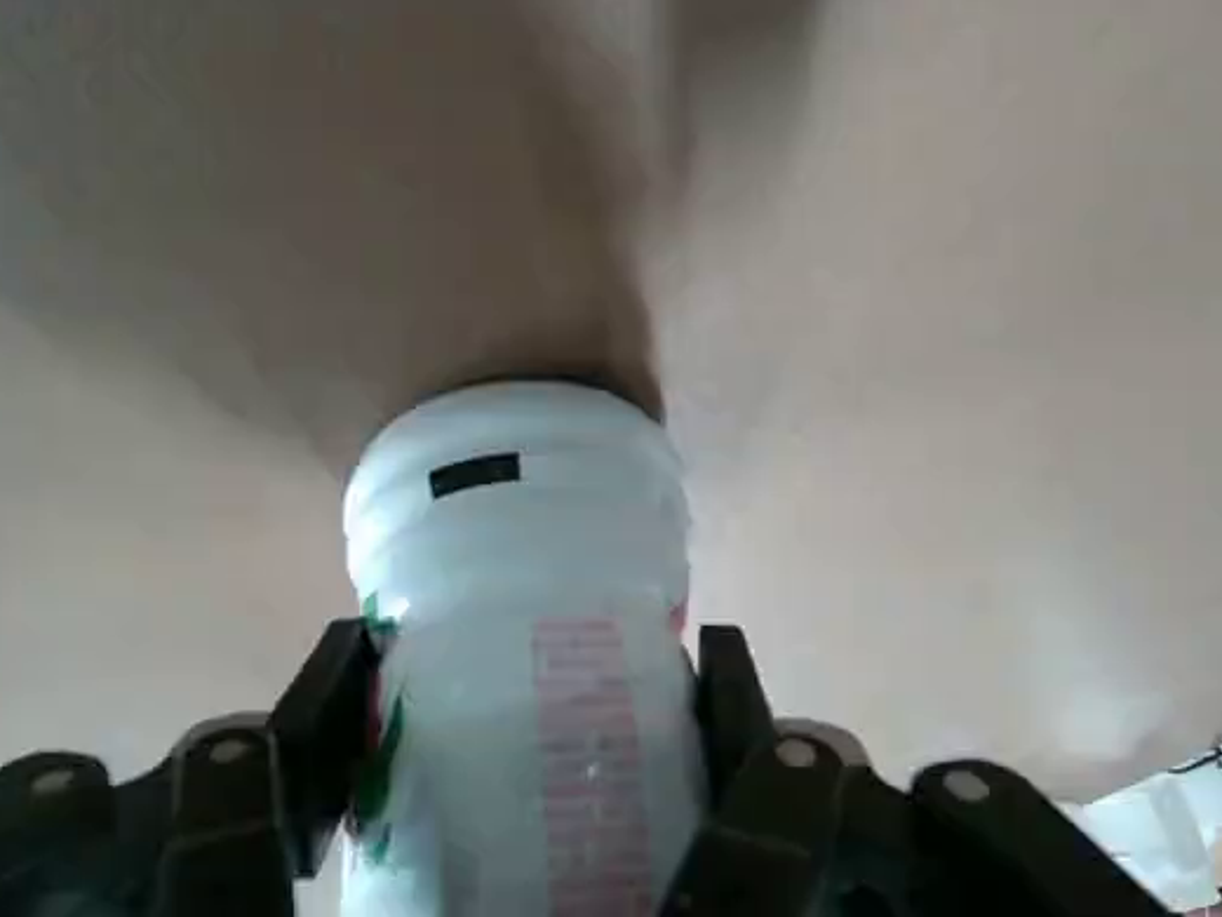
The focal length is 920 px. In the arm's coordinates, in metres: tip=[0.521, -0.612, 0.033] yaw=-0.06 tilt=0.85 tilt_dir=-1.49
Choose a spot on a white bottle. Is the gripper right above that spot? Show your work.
White bottle: at (515, 516)
Going straight down, the gripper lands at: (517, 470)
Gap right in the image ≈ 0.000 m
Gap up in the image ≈ 0.030 m, ignoring height (the point only appears below the landing spot because of the viewpoint)
Image right, in the arm's axes = (cos(yaw), sin(yaw)) = (cos(-0.06), sin(-0.06)) = (0.998, -0.060)
Image up, in the arm's axes = (-sin(yaw), cos(yaw)) = (0.060, 0.998)
Move = gap right * image right + gap up * image up = 0.000 * (0.998, -0.060) + 0.030 * (0.060, 0.998) = (0.002, 0.030) m
Target = tip + move = (0.521, -0.612) + (0.002, 0.030) = (0.523, -0.582) m
Distance to move = sqrt(0.002^2 + 0.030^2) = 0.030 m
Lined up (within 0.02 m)? 0.030 >= 0.02, so no
